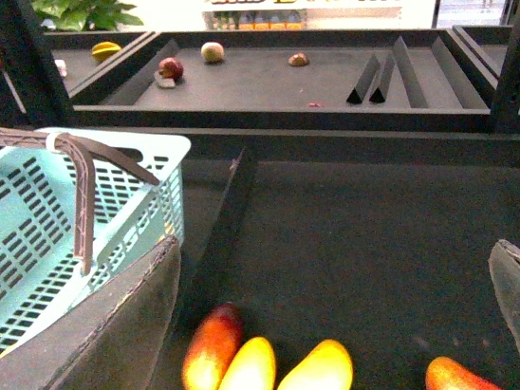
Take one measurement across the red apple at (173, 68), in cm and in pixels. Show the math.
Physical size ≈ 8.1 cm
Edge pixels: (158, 65), (183, 71)
Apparent size = √((183 − 158)² + (71 − 65)²) = 26 px
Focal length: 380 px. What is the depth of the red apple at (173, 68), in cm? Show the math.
Depth = focal length × physical size / apparent size = 380 × 8.1 / 26 = 118.4 cm
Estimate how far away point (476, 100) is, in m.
1.007
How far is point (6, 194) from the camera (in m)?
0.565
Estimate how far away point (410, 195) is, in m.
0.754
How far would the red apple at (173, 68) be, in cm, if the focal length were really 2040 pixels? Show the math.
Depth = focal length × physical size / apparent size = 2040 × 8.1 / 26 = 635.5 cm
